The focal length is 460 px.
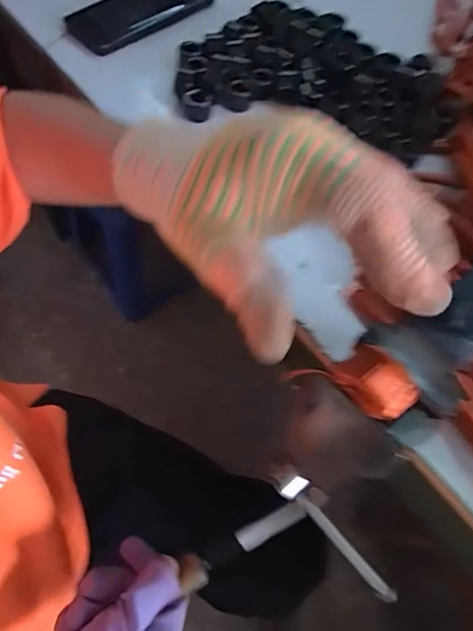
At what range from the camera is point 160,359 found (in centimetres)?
109.5

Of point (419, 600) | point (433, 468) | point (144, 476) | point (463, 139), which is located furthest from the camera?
point (419, 600)

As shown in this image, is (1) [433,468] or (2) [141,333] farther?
(2) [141,333]

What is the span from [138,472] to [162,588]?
20.6 centimetres

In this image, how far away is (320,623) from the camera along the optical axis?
2.776 feet

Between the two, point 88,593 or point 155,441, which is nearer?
point 88,593

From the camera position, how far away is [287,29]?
18.60 inches

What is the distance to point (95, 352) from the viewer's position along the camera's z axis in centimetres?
107.9

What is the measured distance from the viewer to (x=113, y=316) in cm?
111.4

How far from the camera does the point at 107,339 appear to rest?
109.3 cm

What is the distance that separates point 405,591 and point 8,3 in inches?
41.83

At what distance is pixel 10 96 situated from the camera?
315 millimetres

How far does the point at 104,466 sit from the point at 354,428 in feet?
1.166

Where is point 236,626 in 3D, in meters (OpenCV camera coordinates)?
(-0.008, 0.594, 0.862)

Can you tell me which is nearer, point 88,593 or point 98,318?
point 88,593

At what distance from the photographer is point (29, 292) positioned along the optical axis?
1.086m

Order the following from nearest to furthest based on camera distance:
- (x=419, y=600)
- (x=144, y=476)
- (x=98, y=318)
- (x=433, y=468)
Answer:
(x=433, y=468) → (x=144, y=476) → (x=419, y=600) → (x=98, y=318)

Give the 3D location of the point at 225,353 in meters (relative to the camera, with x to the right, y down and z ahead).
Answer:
(-0.036, 0.095, 1.097)

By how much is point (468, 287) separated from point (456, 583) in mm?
739

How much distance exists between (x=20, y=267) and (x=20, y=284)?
4.6cm

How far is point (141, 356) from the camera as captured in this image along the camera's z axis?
1093 millimetres

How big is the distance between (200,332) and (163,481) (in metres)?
0.637

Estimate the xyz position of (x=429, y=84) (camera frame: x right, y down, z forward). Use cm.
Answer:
(17.4, -21.3, 45.4)
